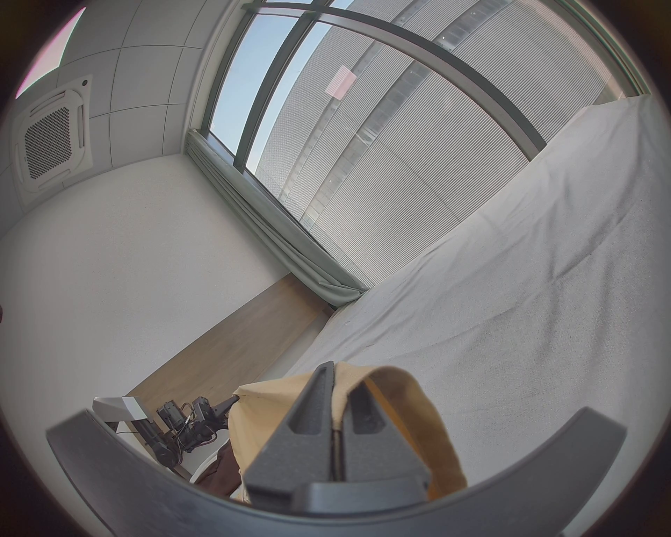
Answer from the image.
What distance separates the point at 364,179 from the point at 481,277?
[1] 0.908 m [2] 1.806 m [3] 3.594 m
1
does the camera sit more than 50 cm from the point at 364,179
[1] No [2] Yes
2
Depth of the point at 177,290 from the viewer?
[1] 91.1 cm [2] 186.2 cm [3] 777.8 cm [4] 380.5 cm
1
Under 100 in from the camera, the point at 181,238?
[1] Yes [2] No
1
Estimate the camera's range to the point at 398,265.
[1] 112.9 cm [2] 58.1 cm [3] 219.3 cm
1
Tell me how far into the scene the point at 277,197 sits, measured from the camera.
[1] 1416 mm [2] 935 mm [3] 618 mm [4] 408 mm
1
